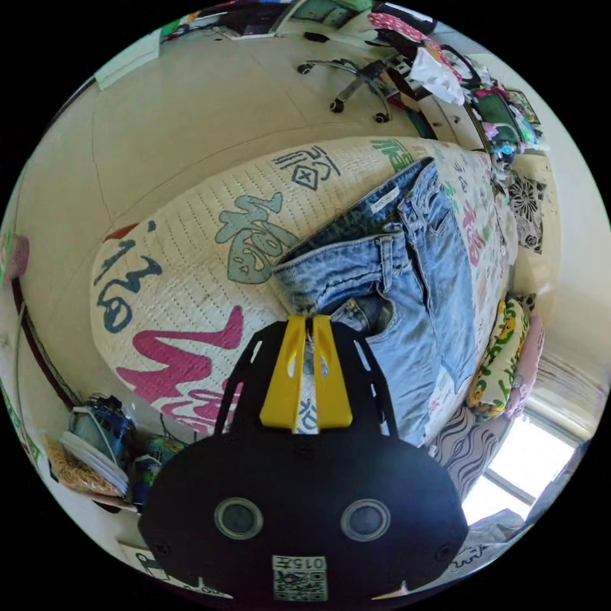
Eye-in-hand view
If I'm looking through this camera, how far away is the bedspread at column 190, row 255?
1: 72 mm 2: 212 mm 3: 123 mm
3
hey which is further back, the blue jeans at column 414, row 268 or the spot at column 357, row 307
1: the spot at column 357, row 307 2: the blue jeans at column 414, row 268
2
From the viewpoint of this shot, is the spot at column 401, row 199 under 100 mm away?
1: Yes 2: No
2
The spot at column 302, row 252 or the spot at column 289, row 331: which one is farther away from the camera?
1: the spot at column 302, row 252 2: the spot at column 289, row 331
1
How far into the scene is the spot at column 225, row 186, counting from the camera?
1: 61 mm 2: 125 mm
2
